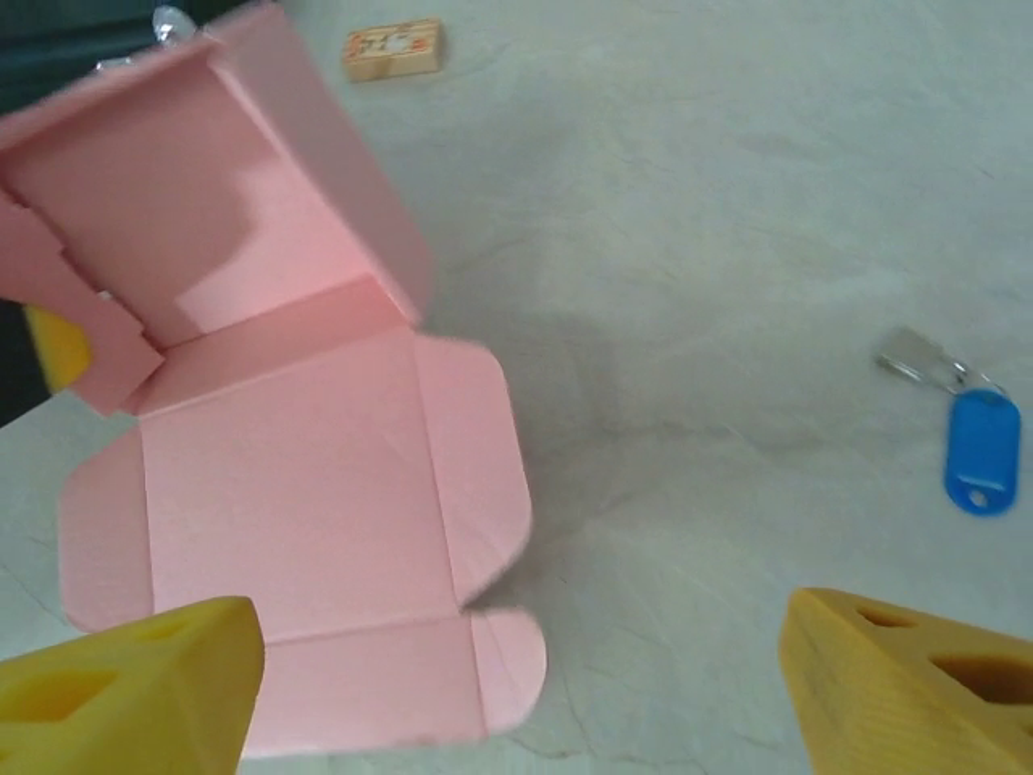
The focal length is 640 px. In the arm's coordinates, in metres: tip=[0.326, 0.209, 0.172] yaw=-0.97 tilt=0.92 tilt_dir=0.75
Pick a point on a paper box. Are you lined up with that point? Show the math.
Paper box: at (307, 486)
Where the gripper would land if lowered vertically: (600, 668)
Error right in the picture ≈ -0.102 m
Error up in the picture ≈ 0.062 m
Picture right, in the arm's axes = (cos(yaw), sin(yaw)) = (cos(-0.97), sin(-0.97)) = (0.565, -0.825)
Picture up, in the arm's axes = (-sin(yaw), cos(yaw)) = (0.825, 0.565)
Move = error right × picture right + error up × picture up = -0.102 × (0.565, -0.825) + 0.062 × (0.825, 0.565) = (-0.006, 0.119) m
New position = tip + move = (0.326, 0.209) + (-0.006, 0.119) = (0.320, 0.328) m
Length of the move = √((-0.006)² + 0.119²) = 0.119 m
Lined up (within 0.02 m)? 0.119 ≥ 0.02, so no
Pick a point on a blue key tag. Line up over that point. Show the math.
Blue key tag: at (982, 452)
Where the gripper would land if lowered vertically: (600, 668)
Error right in the picture ≈ 0.145 m
Error up in the picture ≈ 0.069 m
Picture right, in the arm's axes = (cos(yaw), sin(yaw)) = (cos(-0.97), sin(-0.97)) = (0.565, -0.825)
Picture up, in the arm's axes = (-sin(yaw), cos(yaw)) = (0.825, 0.565)
Move = error right × picture right + error up × picture up = 0.145 × (0.565, -0.825) + 0.069 × (0.825, 0.565) = (0.139, -0.081) m
New position = tip + move = (0.326, 0.209) + (0.139, -0.081) = (0.465, 0.128) m
Length of the move = √(0.139² + (-0.081)²) = 0.161 m
Lined up before the move (within 0.02 m)? 0.161 ≥ 0.02, so no
